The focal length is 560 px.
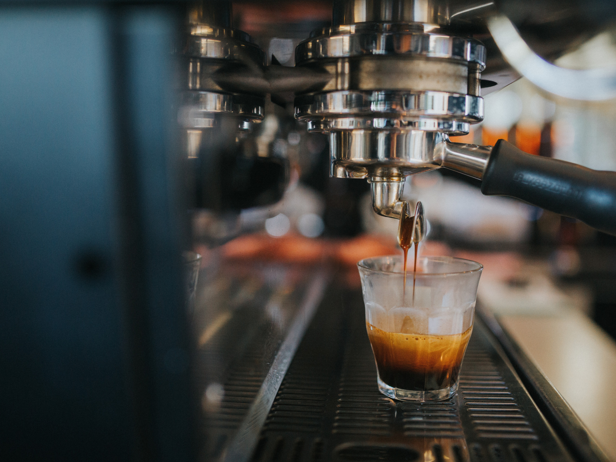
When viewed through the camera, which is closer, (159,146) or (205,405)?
(159,146)

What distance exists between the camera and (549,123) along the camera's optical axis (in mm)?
2859

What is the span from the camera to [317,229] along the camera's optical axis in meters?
1.67

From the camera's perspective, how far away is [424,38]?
1.24 ft

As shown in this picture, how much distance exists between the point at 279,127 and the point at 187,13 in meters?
0.40

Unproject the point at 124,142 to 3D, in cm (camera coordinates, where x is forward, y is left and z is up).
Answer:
(27, 9, 4)

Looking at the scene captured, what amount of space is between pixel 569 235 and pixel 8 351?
111 inches

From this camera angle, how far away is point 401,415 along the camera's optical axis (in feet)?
1.47

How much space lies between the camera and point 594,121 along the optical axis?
305 cm

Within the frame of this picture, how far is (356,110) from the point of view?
388 millimetres

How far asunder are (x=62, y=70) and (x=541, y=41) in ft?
1.12

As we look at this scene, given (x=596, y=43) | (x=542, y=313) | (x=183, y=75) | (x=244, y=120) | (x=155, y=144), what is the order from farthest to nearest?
(x=596, y=43)
(x=542, y=313)
(x=244, y=120)
(x=183, y=75)
(x=155, y=144)

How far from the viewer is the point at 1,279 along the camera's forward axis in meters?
0.29

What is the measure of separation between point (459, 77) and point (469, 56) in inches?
0.6

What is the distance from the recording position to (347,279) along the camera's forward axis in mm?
1125

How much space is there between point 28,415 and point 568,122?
10.6 feet

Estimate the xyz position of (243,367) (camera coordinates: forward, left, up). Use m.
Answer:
(0.52, 0.06, -0.13)

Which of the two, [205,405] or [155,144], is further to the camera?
[205,405]

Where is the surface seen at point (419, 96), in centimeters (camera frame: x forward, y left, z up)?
(39, -8, 9)

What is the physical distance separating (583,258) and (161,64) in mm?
2652

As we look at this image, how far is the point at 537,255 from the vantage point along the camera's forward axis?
274cm

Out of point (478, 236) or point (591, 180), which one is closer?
point (591, 180)

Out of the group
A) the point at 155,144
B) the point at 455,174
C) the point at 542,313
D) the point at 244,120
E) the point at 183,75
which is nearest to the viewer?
the point at 155,144
